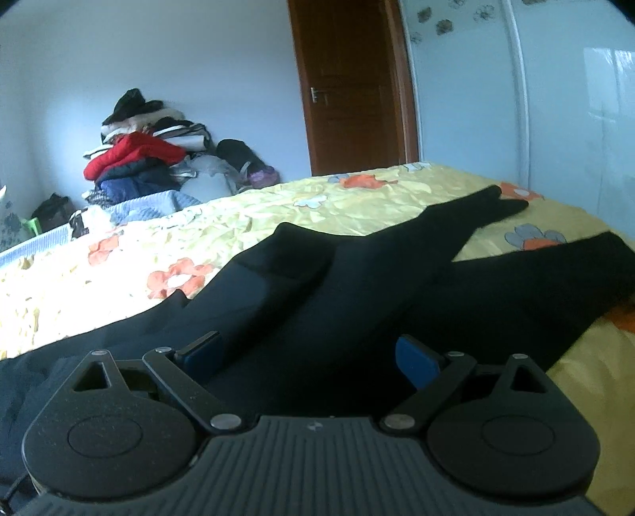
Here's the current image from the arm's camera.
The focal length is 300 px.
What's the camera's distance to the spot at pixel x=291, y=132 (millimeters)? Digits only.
2149
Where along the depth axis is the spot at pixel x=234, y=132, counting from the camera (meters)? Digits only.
2.025
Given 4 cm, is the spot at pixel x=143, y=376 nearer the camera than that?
No.
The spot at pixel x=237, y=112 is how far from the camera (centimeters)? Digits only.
196.9
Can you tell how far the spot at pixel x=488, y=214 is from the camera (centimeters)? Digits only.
35.8
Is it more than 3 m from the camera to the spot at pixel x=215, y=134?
No.
